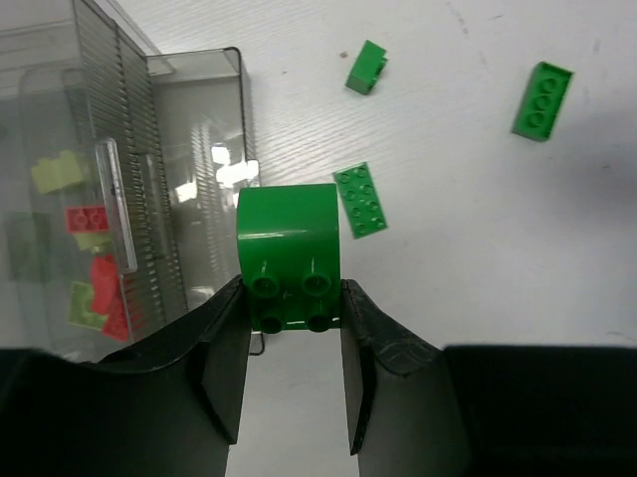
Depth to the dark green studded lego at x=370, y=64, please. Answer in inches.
The dark green studded lego at x=370, y=64 has a depth from the camera of 12.7 inches.
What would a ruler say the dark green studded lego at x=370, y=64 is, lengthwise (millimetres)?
Measured end to end, the dark green studded lego at x=370, y=64 is approximately 39 millimetres.
